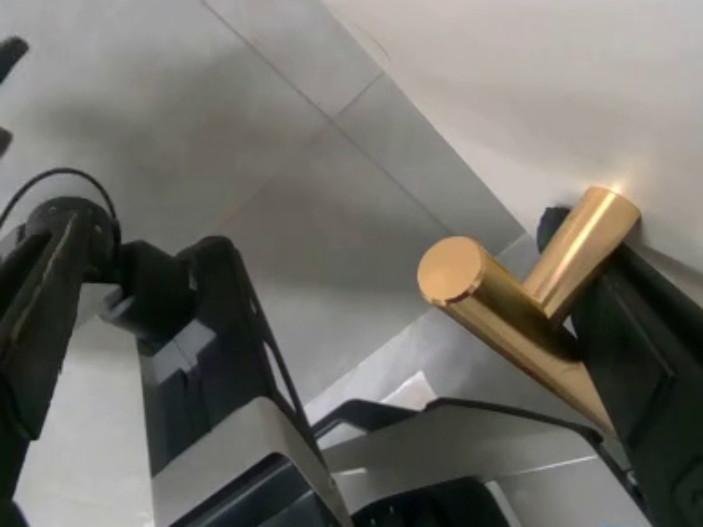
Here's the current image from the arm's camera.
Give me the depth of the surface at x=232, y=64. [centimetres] 58.7 cm
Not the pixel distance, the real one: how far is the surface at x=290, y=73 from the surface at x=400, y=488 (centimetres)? 43.7 cm
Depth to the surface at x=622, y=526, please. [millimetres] 470 mm
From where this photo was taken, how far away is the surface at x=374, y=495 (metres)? 0.608 m
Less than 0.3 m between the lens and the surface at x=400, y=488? no
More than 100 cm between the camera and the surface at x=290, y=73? no
